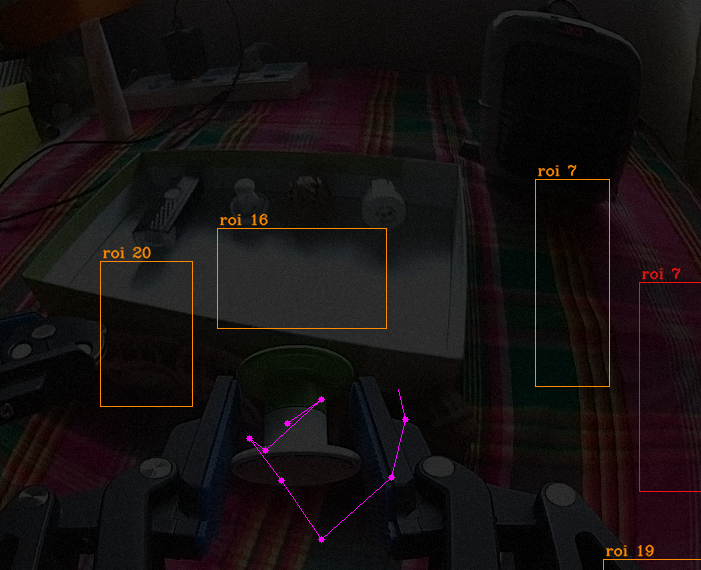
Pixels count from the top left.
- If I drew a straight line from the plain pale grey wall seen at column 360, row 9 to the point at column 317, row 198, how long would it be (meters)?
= 0.436
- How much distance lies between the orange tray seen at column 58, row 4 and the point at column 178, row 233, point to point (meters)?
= 0.463
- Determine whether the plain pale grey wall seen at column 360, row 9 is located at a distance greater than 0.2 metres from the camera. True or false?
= True.
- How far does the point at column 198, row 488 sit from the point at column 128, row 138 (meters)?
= 0.443
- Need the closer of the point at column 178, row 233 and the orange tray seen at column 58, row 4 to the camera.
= point at column 178, row 233
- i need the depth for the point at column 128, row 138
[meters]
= 0.396
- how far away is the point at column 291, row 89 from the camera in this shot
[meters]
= 0.424
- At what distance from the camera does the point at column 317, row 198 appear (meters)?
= 0.249
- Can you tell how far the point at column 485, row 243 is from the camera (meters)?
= 0.253
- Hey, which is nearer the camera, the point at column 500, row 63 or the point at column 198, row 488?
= point at column 198, row 488
